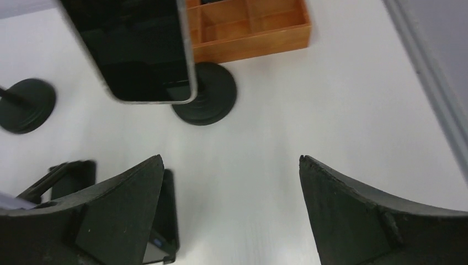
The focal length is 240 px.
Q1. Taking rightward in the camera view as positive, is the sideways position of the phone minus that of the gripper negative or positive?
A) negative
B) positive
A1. A

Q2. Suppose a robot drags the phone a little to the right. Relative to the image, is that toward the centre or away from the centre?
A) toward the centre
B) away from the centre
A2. A

